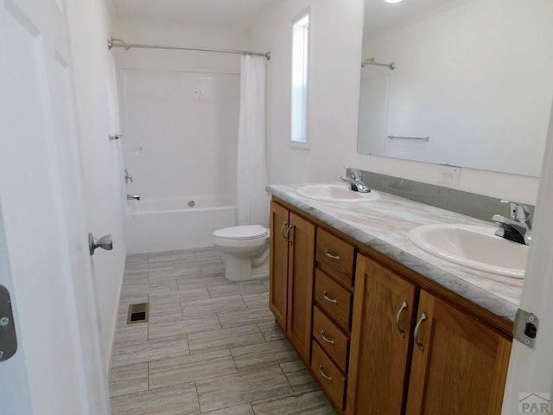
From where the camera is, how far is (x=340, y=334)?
1.46m

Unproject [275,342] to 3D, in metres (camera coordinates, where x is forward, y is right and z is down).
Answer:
(2.20, -0.01, 0.84)

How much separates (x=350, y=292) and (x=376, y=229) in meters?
0.29

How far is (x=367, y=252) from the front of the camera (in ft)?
4.10

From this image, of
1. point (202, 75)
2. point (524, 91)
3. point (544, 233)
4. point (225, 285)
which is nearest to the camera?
point (544, 233)

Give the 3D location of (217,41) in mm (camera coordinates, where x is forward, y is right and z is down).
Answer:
(4062, -680, -1900)

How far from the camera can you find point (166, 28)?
387 cm

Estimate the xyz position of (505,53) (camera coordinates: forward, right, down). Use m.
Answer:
(1.32, 0.85, -0.58)

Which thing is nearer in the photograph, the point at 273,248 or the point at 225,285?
the point at 273,248

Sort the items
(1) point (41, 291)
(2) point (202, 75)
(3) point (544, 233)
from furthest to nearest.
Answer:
1. (2) point (202, 75)
2. (1) point (41, 291)
3. (3) point (544, 233)

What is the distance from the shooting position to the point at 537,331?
1.64 feet

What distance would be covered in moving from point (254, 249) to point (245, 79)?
169 cm

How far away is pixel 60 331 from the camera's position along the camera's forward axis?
28.0 inches

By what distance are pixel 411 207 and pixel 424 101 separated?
0.54 metres

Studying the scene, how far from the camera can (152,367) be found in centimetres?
195

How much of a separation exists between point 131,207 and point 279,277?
7.84 feet

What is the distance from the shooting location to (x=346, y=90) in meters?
2.35

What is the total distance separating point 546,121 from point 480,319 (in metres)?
0.80

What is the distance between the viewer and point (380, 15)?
1997 millimetres

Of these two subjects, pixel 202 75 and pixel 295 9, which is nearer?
pixel 295 9

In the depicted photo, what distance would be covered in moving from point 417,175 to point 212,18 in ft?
9.88

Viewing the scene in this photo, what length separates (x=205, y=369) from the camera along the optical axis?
6.36 ft

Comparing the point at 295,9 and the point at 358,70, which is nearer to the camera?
the point at 358,70
